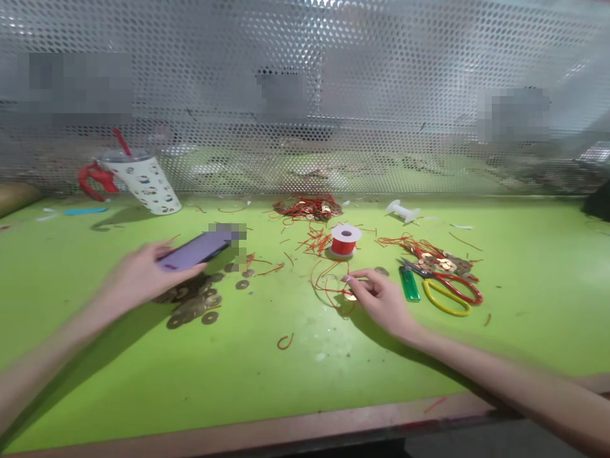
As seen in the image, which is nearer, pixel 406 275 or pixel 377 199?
pixel 406 275

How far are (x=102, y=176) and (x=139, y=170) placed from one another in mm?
66

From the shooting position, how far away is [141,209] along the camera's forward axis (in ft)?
1.898

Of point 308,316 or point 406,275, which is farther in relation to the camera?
point 406,275

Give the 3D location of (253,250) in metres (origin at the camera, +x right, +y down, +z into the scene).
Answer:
(-0.108, 0.060, 0.446)

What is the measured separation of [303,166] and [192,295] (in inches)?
27.96

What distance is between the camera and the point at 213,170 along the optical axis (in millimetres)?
739

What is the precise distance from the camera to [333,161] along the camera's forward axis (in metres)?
0.839

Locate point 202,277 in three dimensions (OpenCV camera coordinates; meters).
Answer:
(-0.183, 0.117, 0.385)

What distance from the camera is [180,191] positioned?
25.46 inches

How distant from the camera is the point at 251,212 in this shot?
1.854 feet

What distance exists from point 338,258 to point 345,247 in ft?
0.114

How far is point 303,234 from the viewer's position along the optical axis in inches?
19.07

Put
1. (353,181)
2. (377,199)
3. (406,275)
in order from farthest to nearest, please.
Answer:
(353,181)
(377,199)
(406,275)

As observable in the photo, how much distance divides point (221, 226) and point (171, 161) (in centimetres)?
61.1

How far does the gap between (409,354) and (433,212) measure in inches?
19.75

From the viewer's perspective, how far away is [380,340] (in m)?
0.267

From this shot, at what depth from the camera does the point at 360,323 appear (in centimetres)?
28.8

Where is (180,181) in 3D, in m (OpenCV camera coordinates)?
(-0.399, -0.206, 0.697)

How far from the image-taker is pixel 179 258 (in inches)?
14.28

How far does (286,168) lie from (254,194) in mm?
281

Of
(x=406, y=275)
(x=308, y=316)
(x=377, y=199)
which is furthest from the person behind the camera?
(x=377, y=199)
